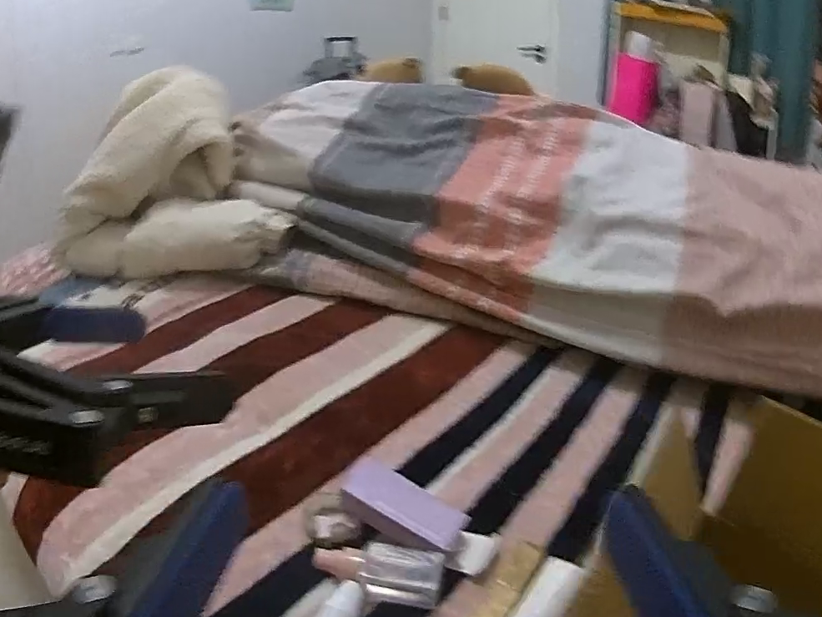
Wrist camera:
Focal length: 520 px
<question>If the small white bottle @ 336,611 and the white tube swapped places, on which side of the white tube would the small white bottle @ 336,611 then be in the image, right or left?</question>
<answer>Right</answer>
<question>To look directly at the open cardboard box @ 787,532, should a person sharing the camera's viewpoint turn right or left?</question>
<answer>Right</answer>
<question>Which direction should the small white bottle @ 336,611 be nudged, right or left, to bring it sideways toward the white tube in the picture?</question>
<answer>Right</answer>
